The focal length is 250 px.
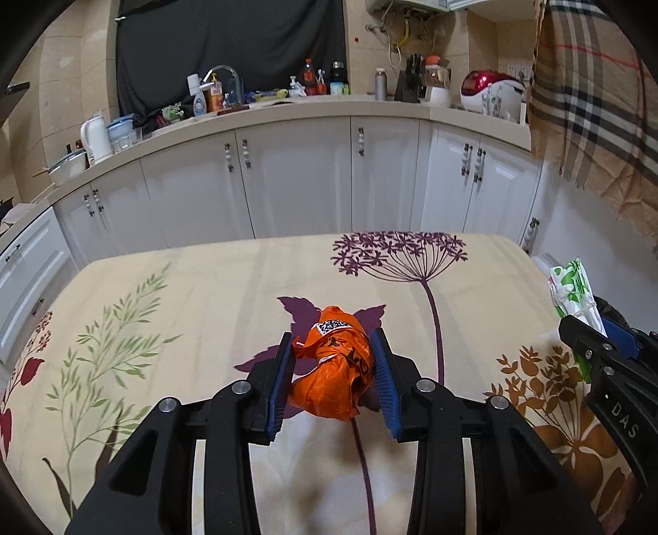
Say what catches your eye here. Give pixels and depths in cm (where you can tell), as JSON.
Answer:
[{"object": "crumpled orange wrapper", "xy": [335, 366], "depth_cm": 9.2}, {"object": "green bag", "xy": [574, 288]}, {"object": "flowered tablecloth", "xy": [206, 296], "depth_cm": 24.0}]

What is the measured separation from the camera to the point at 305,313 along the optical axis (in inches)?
8.65

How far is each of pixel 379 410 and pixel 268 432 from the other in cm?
10.8

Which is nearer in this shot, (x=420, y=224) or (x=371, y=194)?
(x=371, y=194)

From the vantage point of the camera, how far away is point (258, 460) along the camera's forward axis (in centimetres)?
12.1

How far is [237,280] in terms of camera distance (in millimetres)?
260

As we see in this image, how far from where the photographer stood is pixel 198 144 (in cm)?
76.5

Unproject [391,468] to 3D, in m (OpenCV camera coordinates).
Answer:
(0.035, 0.115, 0.116)

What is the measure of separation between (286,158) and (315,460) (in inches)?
37.71

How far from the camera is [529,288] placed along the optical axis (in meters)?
0.222

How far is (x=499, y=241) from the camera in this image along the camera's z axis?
298mm

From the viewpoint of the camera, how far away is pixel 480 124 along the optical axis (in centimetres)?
56.7

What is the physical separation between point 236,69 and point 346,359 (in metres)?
1.620

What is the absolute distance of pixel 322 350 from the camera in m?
0.101

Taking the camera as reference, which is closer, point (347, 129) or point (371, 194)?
point (347, 129)

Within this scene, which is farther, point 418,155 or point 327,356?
point 418,155

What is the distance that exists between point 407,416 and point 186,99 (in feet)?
5.597

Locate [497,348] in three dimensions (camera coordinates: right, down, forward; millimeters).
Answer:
(139, 61, 173)
